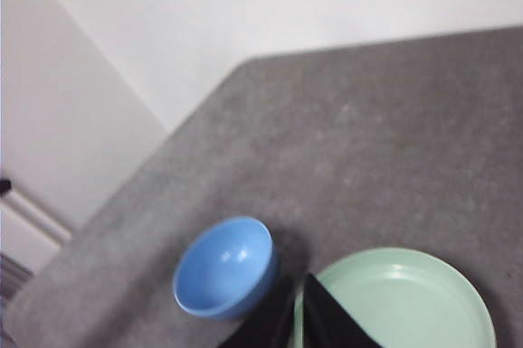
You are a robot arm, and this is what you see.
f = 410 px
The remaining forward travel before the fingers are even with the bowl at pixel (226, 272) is 36.7 cm.
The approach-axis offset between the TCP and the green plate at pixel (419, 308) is 23.3 cm.
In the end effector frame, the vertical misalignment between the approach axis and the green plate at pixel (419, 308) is 18.5 cm down.
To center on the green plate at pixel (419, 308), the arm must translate right.
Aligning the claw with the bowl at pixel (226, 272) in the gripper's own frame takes 9.4 cm to the left and 22.9 cm down.
